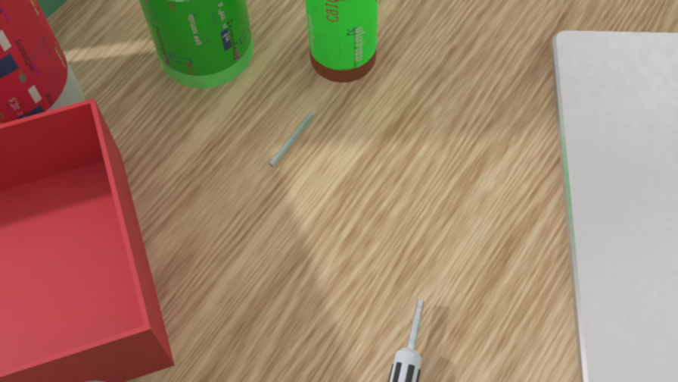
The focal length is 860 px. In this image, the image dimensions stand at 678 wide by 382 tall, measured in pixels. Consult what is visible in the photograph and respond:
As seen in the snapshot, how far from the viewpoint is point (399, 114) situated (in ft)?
1.904

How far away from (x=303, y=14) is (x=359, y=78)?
0.226 feet

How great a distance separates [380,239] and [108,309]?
0.558ft

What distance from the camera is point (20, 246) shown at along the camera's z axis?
53.7cm

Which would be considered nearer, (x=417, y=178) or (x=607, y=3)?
(x=417, y=178)

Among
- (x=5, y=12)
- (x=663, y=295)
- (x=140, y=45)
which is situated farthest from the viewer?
(x=140, y=45)

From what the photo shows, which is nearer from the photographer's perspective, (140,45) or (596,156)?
(596,156)

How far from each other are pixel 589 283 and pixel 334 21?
22.1cm

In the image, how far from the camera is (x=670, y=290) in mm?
507

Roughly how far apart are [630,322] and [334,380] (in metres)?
0.174

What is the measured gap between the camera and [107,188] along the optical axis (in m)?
0.555

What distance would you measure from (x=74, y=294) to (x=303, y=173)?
160 millimetres

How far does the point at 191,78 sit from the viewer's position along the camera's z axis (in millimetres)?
583

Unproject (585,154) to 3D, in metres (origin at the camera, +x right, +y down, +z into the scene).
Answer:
(0.157, -0.023, 0.550)

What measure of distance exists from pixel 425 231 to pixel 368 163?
60 millimetres

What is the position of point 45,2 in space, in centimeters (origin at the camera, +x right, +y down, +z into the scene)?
(-20.8, -13.3, 61.2)

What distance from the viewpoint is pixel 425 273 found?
1.730 ft

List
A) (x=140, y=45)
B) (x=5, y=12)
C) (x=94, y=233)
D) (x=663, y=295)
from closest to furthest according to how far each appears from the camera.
(x=5, y=12)
(x=663, y=295)
(x=94, y=233)
(x=140, y=45)

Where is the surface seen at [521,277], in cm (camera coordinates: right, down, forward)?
(11.1, 5.2, 52.5)

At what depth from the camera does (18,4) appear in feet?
1.552

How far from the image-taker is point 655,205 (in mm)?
533

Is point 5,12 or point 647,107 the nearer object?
point 5,12

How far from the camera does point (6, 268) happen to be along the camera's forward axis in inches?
20.88
